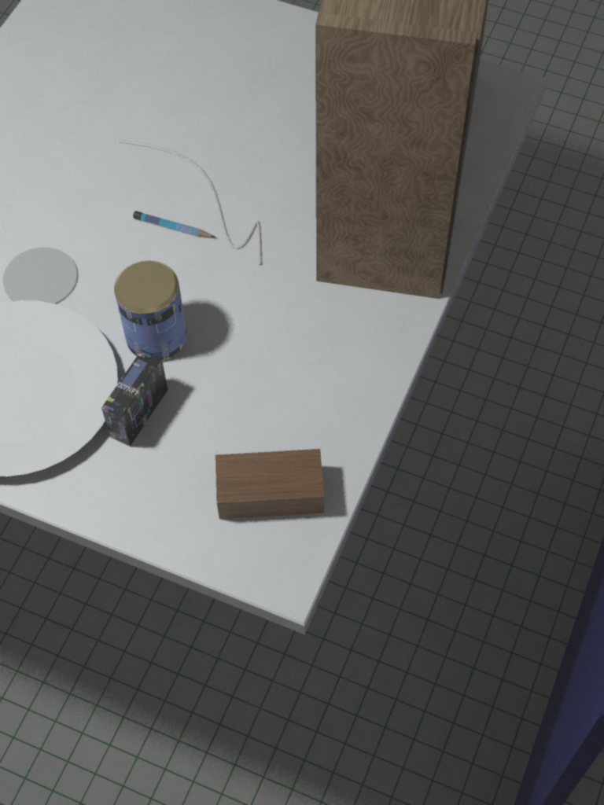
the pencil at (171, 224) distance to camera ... 1.61 m
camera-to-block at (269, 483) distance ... 1.39 m
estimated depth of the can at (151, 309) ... 1.43 m
